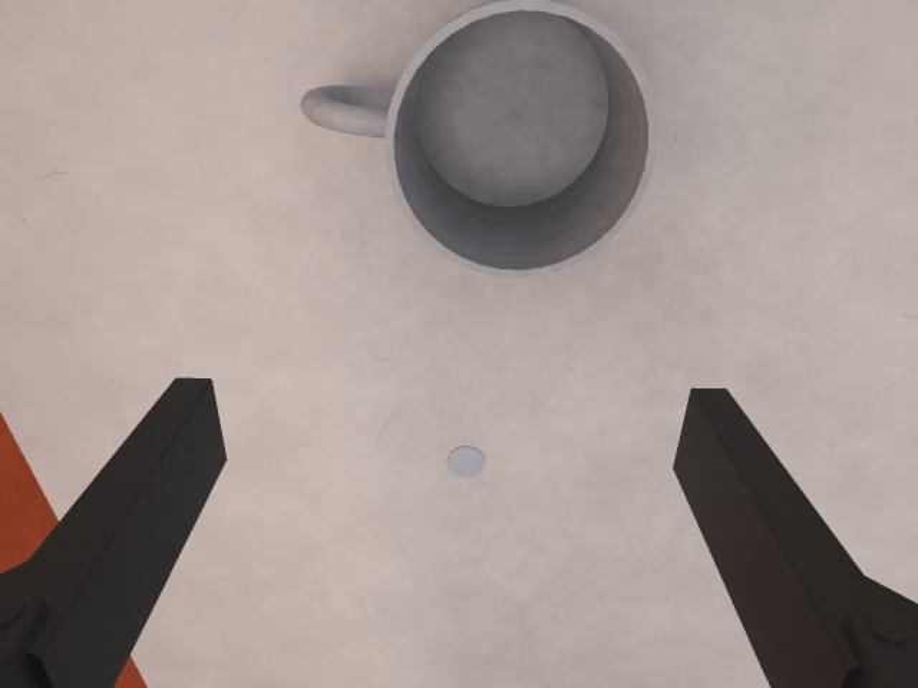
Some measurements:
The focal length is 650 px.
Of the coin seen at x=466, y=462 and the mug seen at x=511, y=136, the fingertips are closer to the mug.
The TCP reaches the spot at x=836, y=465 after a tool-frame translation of 0.22 metres to the right, 0.16 metres down and 0.19 metres forward.
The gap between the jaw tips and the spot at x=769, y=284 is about 0.25 metres.
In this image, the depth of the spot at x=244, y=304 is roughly 0.35 metres.
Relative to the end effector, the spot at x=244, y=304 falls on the left.
